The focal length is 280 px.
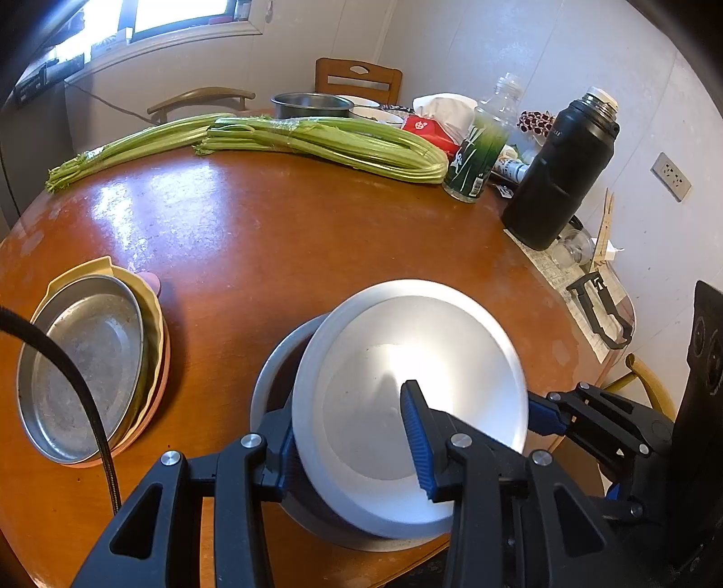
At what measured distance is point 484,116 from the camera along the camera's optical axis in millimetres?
289

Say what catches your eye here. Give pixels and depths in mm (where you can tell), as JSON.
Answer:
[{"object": "green bottle", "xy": [474, 163], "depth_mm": 347}, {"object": "table", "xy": [271, 235], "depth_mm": 263}, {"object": "tissue box", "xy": [429, 128], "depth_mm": 394}, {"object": "black flask", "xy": [565, 172], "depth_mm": 270}, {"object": "metal pot", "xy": [311, 105]}, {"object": "silver metal bowl", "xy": [420, 361], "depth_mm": 137}]

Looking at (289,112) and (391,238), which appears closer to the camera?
(391,238)

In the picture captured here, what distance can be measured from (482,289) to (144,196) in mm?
449

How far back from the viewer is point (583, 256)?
388 millimetres

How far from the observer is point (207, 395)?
6.49 inches

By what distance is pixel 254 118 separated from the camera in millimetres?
340

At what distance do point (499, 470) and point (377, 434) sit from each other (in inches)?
2.81

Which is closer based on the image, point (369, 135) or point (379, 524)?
point (379, 524)

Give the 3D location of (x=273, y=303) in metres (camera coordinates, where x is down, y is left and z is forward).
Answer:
(-0.010, 0.070, 0.219)

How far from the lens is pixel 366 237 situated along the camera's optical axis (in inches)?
11.52

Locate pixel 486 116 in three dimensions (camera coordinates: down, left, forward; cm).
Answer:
(-28.2, -18.2, 28.7)

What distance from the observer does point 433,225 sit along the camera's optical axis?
1.110ft

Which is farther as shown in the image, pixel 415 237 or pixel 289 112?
pixel 289 112

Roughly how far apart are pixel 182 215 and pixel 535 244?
50.0 cm

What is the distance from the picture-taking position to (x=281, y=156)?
369 mm

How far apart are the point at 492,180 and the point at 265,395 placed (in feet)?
1.995

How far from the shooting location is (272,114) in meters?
0.505
